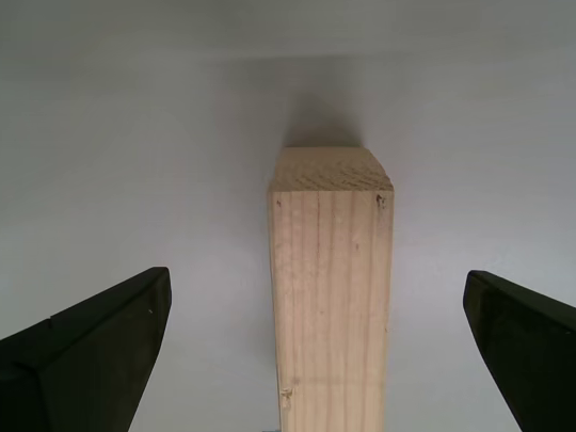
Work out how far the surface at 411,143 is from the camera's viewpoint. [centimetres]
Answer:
17 centimeters
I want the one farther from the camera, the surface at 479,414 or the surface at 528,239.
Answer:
the surface at 479,414
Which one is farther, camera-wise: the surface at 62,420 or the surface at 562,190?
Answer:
the surface at 562,190
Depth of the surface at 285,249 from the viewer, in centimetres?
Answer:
12 centimeters
